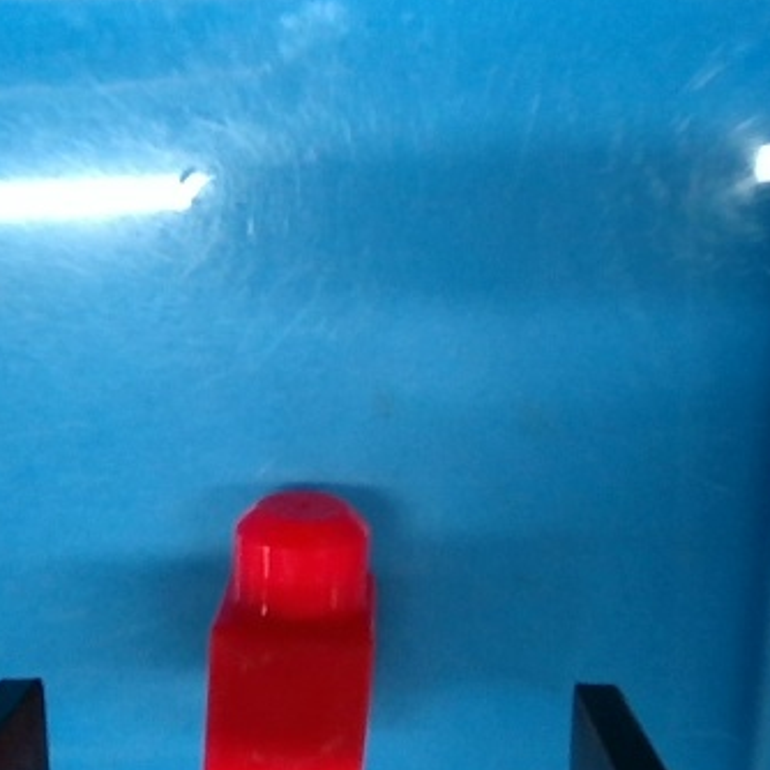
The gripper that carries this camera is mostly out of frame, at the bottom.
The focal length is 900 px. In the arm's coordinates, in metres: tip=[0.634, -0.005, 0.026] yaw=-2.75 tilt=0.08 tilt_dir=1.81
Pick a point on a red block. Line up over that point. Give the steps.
Red block: at (296, 648)
Spot straight below the gripper: (309, 729)
Error right in the picture: about -0.002 m
Error up in the picture: about 0.016 m
Picture right, in the arm's axes = (cos(yaw), sin(yaw)) = (cos(-2.75), sin(-2.75)) = (-0.924, -0.382)
Picture up, in the arm's axes = (-sin(yaw), cos(yaw)) = (0.382, -0.924)
Move = error right * picture right + error up * picture up = -0.002 * (-0.924, -0.382) + 0.016 * (0.382, -0.924) = (0.008, -0.014) m
Target = tip + move = (0.634, -0.005) + (0.008, -0.014) = (0.642, -0.019) m
Distance to move = sqrt(0.008^2 + (-0.014)^2) = 0.016 m
Lined up already (within 0.02 m)? 0.016 < 0.02, so yes
